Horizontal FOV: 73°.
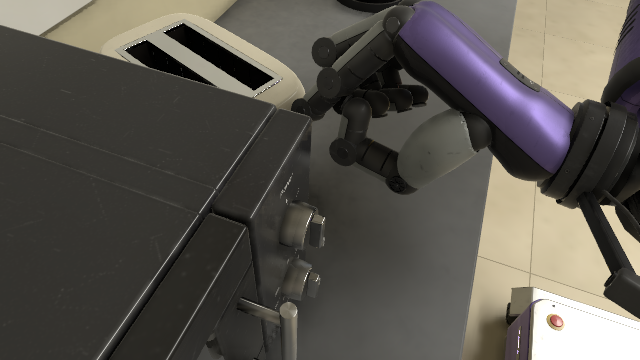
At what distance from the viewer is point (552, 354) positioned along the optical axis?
1127mm

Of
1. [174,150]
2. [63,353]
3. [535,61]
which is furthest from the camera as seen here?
[535,61]

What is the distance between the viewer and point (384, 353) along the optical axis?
491 mm

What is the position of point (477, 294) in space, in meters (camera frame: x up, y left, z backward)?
(-0.405, -0.557, -1.529)

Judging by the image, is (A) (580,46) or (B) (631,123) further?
(A) (580,46)

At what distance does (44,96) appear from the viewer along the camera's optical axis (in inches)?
13.42

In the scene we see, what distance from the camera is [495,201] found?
5.932 ft

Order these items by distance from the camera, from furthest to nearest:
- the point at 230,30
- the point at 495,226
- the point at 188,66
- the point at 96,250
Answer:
the point at 495,226 > the point at 230,30 > the point at 188,66 > the point at 96,250

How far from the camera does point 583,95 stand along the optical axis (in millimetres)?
2313

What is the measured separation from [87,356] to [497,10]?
3.557 ft

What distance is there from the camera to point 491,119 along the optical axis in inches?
13.12

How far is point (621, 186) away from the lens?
329 millimetres

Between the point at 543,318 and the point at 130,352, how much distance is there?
1239 millimetres

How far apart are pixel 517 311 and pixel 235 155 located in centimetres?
130.8

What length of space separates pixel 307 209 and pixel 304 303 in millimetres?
213

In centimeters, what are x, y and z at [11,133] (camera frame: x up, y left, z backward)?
(3.4, 22.4, -31.3)

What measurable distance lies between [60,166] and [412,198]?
0.467 m

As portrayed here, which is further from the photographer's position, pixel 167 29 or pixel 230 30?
pixel 230 30

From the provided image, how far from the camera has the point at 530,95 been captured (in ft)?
1.094

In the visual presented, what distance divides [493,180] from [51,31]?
1.735 meters

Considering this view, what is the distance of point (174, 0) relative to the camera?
777 millimetres

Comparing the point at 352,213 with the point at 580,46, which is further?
the point at 580,46

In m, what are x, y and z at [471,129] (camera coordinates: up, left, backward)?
(0.040, -0.119, -0.340)
